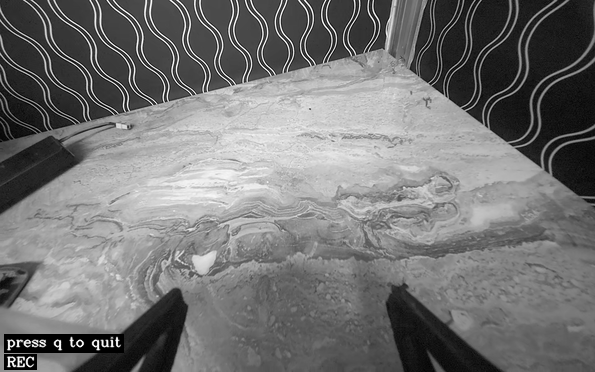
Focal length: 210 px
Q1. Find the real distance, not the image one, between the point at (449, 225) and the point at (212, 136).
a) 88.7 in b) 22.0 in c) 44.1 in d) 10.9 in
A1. d) 10.9 in

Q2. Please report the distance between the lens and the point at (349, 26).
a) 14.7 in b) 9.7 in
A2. a) 14.7 in

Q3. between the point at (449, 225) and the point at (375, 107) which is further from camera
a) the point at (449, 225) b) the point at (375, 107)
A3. b) the point at (375, 107)

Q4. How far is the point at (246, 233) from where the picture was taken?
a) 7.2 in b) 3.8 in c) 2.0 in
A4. a) 7.2 in

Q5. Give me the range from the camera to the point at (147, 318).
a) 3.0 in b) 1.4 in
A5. a) 3.0 in

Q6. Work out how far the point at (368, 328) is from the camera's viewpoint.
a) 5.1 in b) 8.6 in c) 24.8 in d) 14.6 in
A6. a) 5.1 in

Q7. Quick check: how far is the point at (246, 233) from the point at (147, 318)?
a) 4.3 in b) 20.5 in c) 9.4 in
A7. a) 4.3 in

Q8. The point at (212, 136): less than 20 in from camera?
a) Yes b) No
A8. a) Yes

